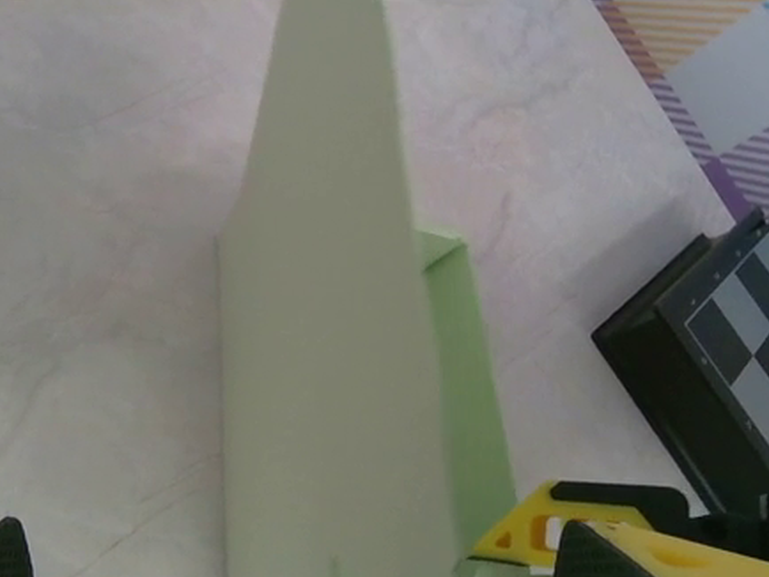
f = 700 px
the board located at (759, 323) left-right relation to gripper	Right.
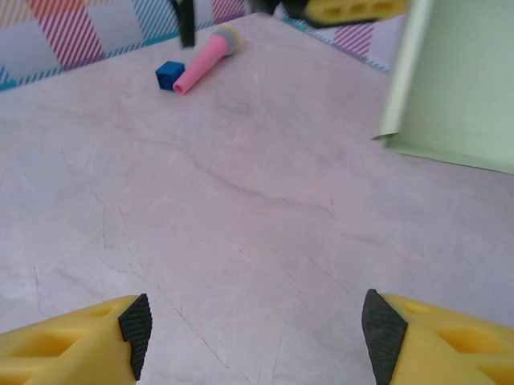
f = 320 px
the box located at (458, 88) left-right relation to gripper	Right.
